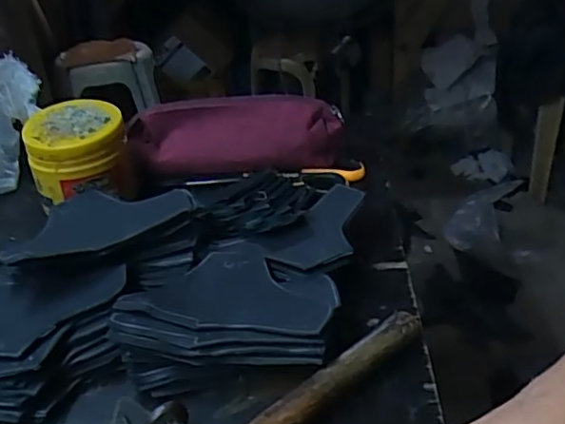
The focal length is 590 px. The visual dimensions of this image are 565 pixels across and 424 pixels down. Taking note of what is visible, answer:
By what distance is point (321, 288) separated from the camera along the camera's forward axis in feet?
1.43

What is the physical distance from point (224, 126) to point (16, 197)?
246 mm

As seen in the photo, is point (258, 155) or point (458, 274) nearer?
point (258, 155)

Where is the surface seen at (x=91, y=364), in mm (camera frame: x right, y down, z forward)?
(-133, 106, 411)

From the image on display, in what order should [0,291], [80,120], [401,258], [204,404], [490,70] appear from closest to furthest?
1. [204,404]
2. [0,291]
3. [401,258]
4. [80,120]
5. [490,70]

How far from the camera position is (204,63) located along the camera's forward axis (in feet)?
8.01

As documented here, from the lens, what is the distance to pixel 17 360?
15.16 inches

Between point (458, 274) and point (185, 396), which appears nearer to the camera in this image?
point (185, 396)

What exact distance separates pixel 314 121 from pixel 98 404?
0.35m

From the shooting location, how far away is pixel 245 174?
0.64 m

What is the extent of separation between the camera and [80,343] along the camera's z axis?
412 mm

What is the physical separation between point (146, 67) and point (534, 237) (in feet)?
4.13

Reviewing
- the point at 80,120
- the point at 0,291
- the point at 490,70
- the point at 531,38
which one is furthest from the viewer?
the point at 490,70

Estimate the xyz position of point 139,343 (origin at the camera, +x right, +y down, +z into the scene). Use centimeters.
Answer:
(-9.5, 8.7, 39.3)

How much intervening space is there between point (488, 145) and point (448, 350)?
82.8 cm

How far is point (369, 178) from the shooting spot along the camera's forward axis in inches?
24.73

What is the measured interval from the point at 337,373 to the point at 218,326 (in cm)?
8.6

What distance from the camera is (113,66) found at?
69.10 inches

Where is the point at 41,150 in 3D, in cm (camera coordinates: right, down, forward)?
(-22.3, -5.7, 54.4)

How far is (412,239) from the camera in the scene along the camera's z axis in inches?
69.37

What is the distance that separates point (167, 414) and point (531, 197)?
162.8 centimetres

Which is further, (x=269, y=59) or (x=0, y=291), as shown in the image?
(x=269, y=59)

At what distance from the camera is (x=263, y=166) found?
25.05 inches
